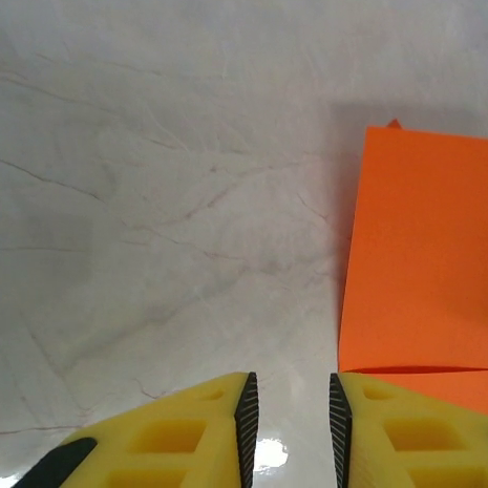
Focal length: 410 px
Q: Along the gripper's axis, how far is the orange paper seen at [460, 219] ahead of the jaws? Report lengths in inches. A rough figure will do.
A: 3
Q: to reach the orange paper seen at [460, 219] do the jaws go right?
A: Yes.
